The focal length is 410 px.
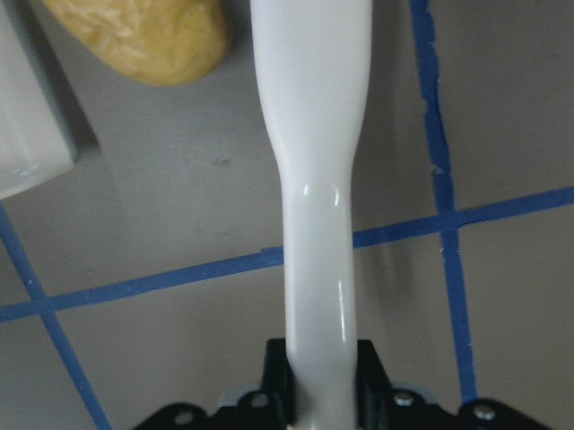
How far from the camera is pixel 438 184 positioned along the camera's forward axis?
0.217m

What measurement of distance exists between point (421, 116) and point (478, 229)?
2.80 inches

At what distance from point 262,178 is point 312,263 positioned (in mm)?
96

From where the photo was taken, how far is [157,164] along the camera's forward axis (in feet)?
0.718

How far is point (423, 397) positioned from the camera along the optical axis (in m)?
0.114

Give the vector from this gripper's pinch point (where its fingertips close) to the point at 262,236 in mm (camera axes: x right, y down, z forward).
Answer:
(-28, -47, 71)

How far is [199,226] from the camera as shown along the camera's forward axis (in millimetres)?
230

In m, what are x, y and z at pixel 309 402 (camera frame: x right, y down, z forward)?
(0.006, 0.060, 0.131)

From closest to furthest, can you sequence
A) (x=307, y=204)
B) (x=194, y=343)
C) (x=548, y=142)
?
(x=307, y=204) < (x=548, y=142) < (x=194, y=343)

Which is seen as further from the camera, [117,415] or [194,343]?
[117,415]

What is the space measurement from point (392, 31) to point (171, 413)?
179 millimetres

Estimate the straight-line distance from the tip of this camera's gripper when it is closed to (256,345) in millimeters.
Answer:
104

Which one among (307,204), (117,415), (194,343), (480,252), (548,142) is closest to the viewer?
(307,204)

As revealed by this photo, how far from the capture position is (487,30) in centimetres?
19.2

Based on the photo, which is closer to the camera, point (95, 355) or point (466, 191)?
point (466, 191)

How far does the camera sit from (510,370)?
0.256m

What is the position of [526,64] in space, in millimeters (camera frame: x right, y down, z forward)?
(112, -70, 197)

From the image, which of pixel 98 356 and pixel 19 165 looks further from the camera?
pixel 98 356

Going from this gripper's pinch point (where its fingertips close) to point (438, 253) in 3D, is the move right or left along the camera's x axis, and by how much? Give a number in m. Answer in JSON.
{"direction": "right", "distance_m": 0.070}

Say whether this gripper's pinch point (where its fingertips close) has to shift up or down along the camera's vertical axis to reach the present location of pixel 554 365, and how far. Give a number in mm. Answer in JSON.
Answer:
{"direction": "down", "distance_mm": 34}

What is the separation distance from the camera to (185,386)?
0.269 m

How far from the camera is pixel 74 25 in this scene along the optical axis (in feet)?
0.527

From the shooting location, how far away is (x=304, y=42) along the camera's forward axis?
13.1cm

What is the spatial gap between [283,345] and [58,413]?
222mm

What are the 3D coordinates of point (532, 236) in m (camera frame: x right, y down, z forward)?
(0.131, 0.013, 0.226)

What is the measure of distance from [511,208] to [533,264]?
0.038m

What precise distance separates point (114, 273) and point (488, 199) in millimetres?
214
